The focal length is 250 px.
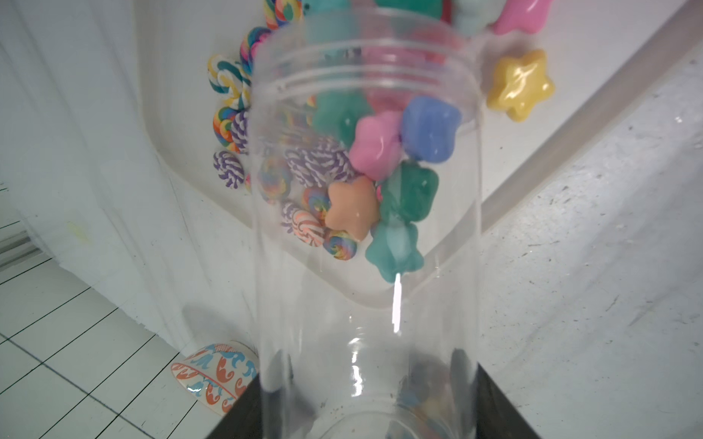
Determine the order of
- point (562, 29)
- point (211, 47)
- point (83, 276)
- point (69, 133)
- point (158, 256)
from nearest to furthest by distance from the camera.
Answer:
point (562, 29), point (211, 47), point (69, 133), point (158, 256), point (83, 276)

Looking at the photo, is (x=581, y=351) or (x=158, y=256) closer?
(x=581, y=351)

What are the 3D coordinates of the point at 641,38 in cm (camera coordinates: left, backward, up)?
(-10.1, -8.2, 5.9)

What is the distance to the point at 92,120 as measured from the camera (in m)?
0.222

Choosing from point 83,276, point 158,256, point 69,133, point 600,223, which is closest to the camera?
point 600,223

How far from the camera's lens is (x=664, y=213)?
0.345ft

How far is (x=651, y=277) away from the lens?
12.0 cm

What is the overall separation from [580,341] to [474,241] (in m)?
0.098

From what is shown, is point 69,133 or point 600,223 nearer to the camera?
point 600,223

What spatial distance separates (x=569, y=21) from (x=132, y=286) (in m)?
0.513

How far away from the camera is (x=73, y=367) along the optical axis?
44.7 centimetres

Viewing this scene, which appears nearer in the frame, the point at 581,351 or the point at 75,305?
the point at 581,351

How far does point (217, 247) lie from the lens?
0.251 metres

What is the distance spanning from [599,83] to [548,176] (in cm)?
3.8

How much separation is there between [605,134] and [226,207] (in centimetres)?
23.2

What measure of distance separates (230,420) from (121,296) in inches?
19.37

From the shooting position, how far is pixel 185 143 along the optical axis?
0.190 meters

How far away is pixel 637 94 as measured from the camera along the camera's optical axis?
8.9cm

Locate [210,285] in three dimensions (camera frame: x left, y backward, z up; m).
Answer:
(0.155, -0.296, -0.069)

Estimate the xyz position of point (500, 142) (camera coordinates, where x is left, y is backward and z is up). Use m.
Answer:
(-0.069, -0.114, 0.034)

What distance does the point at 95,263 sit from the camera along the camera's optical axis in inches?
15.30

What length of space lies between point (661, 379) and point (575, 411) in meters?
0.066

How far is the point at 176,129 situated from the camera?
18.7 centimetres
